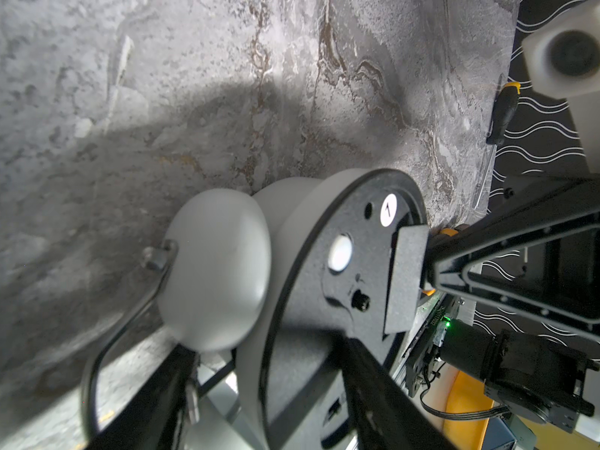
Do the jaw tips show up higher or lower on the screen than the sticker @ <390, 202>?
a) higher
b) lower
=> b
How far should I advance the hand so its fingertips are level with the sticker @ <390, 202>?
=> 0.026 m
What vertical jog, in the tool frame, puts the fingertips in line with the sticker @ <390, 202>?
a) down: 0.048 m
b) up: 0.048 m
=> b
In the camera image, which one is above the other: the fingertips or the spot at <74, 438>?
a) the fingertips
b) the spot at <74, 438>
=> a
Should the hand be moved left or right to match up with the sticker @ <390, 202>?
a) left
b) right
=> b
